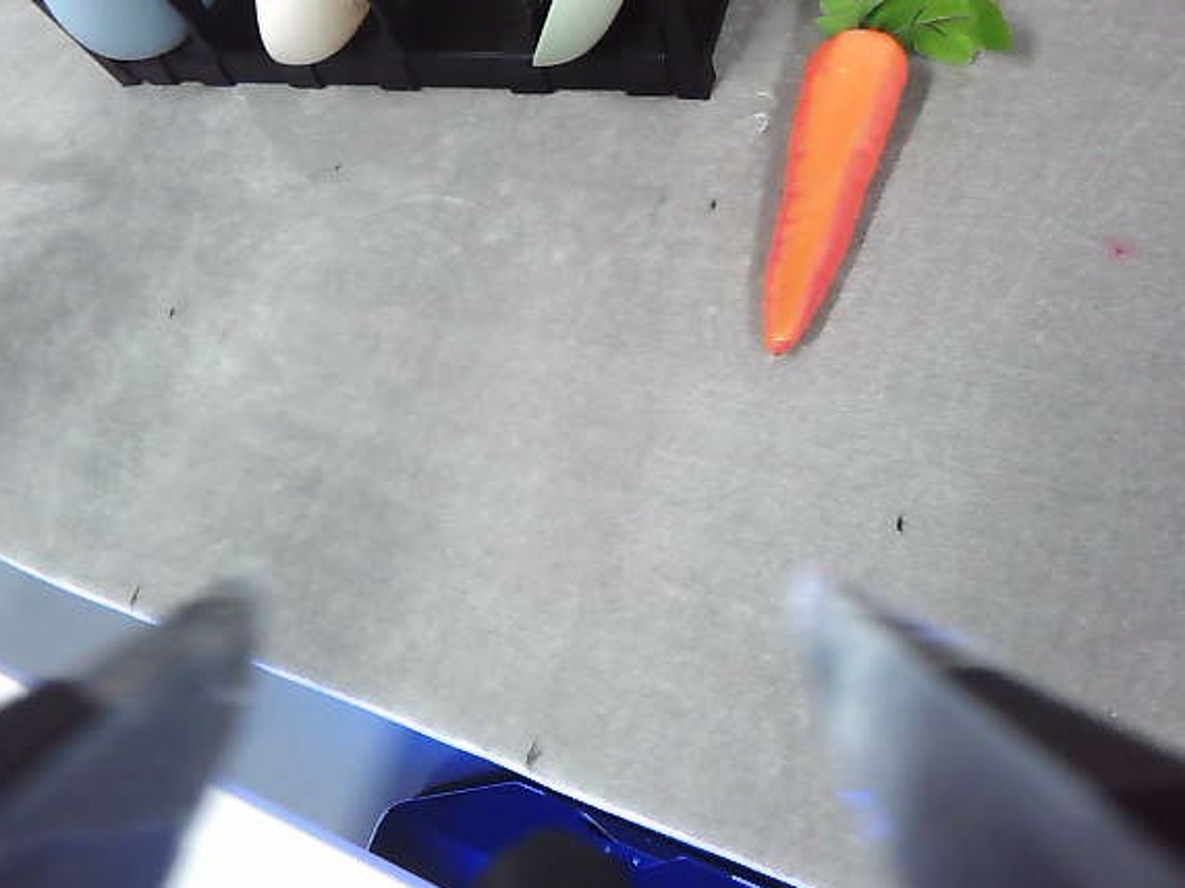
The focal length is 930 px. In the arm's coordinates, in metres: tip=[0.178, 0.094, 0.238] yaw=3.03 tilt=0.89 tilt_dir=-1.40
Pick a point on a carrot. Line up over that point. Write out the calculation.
Carrot: at (856, 81)
Spot straight below the gripper: (743, 771)
Error right in the picture ~ 0.073 m
Error up in the picture ~ 0.255 m
Picture right, in the arm's axes = (cos(yaw), sin(yaw)) = (cos(3.03), sin(3.03)) = (-0.994, 0.111)
Picture up, in the arm's axes = (-sin(yaw), cos(yaw)) = (-0.111, -0.994)
Move = error right * picture right + error up * picture up = 0.073 * (-0.994, 0.111) + 0.255 * (-0.111, -0.994) = (-0.101, -0.245) m
Target = tip + move = (0.178, 0.094) + (-0.101, -0.245) = (0.077, -0.151) m
Distance to move = sqrt((-0.101)**2 + (-0.245)**2) = 0.265 m
Already lined up (within 0.02 m)? 0.265 >= 0.02, so no
